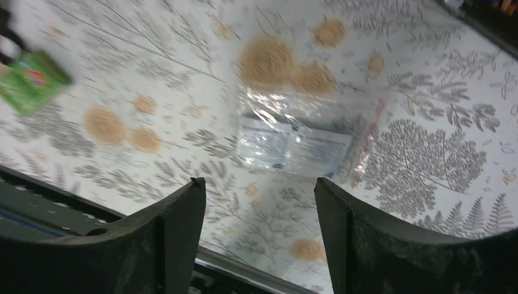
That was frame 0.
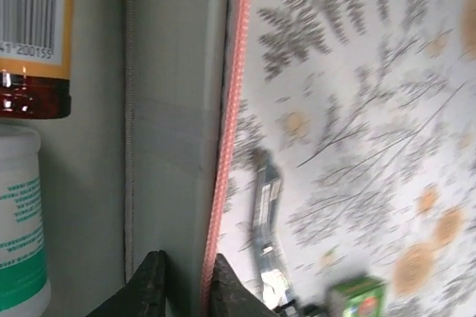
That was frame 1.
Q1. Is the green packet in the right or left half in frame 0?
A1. left

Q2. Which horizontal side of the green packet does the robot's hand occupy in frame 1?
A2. left

